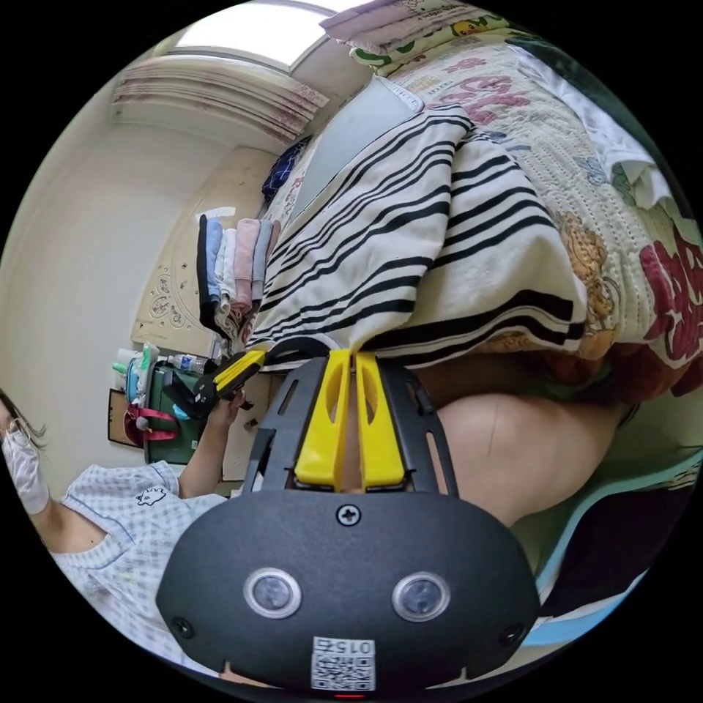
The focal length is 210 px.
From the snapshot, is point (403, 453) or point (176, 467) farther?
point (176, 467)

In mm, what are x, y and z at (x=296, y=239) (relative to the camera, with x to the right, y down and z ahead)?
(-109, -248, 389)

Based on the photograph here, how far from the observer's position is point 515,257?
0.330 feet

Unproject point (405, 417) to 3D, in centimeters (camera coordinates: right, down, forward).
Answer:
(2.3, 2.4, 7.7)

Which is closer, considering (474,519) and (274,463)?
(474,519)

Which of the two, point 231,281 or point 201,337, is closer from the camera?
point 231,281

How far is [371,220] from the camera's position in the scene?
0.205m

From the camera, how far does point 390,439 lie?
0.070 m

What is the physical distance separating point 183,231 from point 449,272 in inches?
72.73

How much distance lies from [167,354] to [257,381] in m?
0.768

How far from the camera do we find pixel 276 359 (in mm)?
375

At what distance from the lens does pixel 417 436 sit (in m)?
0.070

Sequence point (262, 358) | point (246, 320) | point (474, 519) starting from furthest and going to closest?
point (246, 320), point (262, 358), point (474, 519)

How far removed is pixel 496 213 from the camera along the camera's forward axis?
0.356 feet

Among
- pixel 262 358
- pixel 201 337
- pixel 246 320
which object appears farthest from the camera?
pixel 201 337

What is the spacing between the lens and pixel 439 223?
0.131 metres

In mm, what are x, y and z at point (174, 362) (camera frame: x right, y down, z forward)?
(-960, 27, 907)

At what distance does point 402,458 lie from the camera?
0.210 ft

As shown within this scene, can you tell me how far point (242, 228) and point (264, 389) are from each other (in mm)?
713

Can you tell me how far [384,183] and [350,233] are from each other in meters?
0.080

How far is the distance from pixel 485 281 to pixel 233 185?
2.171 m

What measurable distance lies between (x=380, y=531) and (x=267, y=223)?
3.173 feet

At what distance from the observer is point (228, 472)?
0.763m
